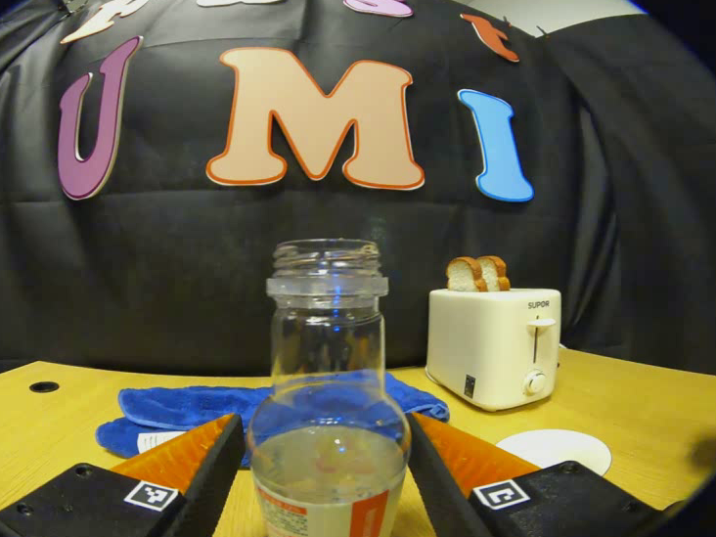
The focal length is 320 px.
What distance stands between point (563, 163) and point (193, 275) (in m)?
0.829

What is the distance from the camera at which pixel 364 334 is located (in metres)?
0.095

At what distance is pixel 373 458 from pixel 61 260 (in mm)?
548

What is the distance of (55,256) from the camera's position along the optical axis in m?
0.329

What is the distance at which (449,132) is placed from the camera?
50.9cm

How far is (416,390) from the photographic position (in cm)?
35.3

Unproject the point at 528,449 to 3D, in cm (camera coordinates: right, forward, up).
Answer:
(11.8, 15.1, -13.1)

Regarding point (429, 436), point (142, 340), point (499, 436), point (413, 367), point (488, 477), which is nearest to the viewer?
point (488, 477)

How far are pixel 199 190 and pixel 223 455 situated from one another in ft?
1.308

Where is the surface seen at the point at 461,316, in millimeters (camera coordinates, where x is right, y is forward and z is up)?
(134, 383, -68)

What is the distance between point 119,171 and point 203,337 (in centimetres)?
32.5

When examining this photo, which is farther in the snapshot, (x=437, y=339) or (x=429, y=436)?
(x=437, y=339)

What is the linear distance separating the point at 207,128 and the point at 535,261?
2.096ft

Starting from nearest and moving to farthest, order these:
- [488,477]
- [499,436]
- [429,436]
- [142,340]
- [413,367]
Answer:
[488,477]
[429,436]
[499,436]
[142,340]
[413,367]

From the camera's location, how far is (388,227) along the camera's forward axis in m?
0.471

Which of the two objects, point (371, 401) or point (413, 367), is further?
point (413, 367)

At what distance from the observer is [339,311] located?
92mm

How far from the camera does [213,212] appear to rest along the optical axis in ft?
1.301

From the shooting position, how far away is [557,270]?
1.903 ft

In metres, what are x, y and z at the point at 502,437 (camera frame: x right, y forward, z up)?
(0.148, 0.241, -0.183)

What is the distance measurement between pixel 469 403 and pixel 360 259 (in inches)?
13.89

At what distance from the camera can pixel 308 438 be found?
84 millimetres

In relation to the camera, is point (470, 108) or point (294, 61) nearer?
point (294, 61)
